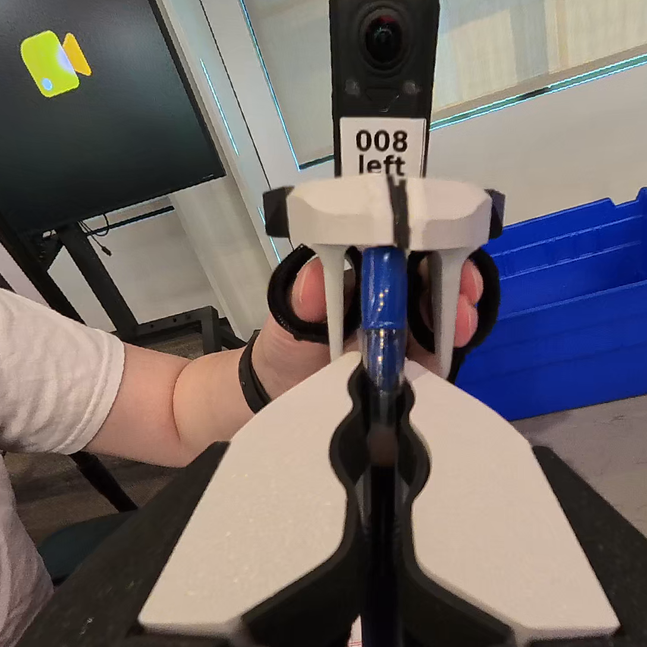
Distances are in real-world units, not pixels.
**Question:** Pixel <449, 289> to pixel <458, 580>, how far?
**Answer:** approximately 9.0 centimetres

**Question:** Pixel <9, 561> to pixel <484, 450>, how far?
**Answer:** approximately 42.5 centimetres

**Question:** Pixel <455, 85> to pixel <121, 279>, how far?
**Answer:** approximately 226.5 centimetres

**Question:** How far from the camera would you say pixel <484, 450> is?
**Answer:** approximately 8.6 centimetres

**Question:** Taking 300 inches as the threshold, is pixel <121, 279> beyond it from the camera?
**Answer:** no

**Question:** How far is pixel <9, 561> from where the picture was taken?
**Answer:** approximately 37.4 centimetres

